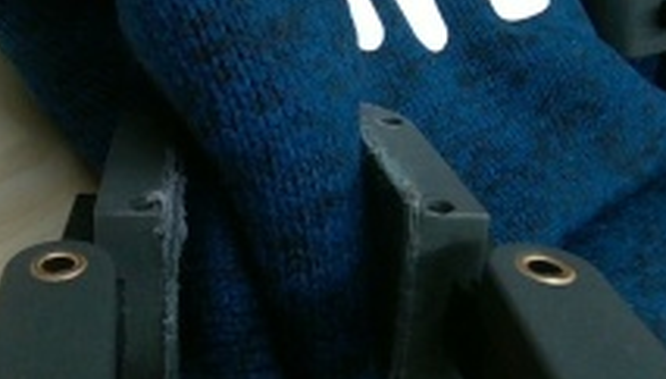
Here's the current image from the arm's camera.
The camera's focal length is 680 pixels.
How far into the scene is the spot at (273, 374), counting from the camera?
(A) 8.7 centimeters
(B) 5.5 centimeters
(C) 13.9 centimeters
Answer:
A
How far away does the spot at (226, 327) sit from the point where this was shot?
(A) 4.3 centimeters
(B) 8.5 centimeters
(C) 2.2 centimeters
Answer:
B
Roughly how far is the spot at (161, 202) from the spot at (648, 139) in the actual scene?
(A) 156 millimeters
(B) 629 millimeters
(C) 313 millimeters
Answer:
A
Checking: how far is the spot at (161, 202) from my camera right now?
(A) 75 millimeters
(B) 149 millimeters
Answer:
A
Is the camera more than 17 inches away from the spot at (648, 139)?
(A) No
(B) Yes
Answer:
A
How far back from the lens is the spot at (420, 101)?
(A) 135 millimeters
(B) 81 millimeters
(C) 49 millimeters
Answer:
A
